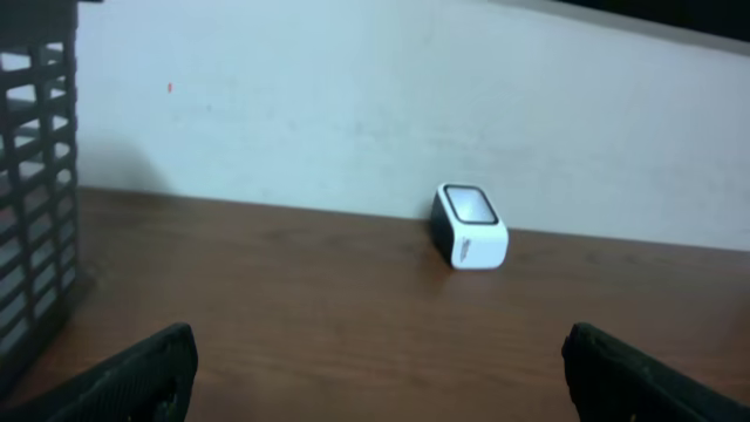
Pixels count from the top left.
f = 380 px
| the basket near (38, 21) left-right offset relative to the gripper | 22 centimeters to the left |
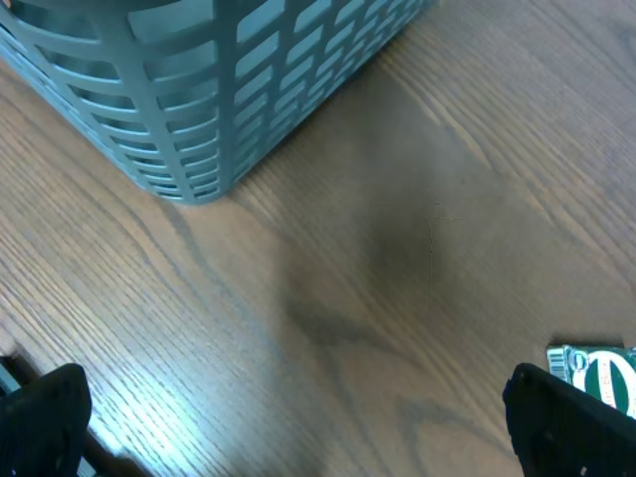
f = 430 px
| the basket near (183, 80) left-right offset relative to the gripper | 4 centimeters to the left |
